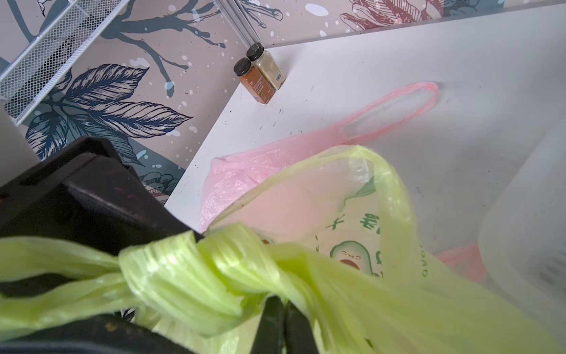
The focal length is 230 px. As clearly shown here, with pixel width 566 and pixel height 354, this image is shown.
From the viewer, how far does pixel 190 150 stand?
716 mm

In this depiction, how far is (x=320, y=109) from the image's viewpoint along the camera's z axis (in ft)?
1.554

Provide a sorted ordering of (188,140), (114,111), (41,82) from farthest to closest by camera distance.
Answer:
(188,140) > (114,111) > (41,82)

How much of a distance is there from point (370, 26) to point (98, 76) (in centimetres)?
65.0

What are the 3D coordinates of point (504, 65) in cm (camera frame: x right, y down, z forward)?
(31.8, -15.0, 32.1)

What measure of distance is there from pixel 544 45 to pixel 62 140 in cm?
87.7

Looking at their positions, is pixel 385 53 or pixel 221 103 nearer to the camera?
pixel 385 53

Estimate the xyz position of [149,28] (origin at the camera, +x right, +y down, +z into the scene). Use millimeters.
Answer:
(-340, -354, 560)

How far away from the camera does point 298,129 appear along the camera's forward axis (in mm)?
483

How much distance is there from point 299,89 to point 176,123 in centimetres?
37.9

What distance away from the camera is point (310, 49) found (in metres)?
0.587

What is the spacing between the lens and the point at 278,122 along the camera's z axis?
1.729ft

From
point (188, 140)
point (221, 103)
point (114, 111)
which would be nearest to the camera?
point (114, 111)

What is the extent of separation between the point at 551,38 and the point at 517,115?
12.5 cm

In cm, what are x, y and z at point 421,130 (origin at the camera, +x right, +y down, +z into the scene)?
(21.0, -6.7, 34.5)

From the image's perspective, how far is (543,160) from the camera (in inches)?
7.04

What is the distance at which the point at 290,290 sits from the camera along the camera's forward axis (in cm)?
8.3

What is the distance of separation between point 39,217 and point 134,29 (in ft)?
2.074

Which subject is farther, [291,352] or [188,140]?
[188,140]

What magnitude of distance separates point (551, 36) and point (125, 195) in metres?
0.519

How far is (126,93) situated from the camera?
0.562 m

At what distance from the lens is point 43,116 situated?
1.544 feet
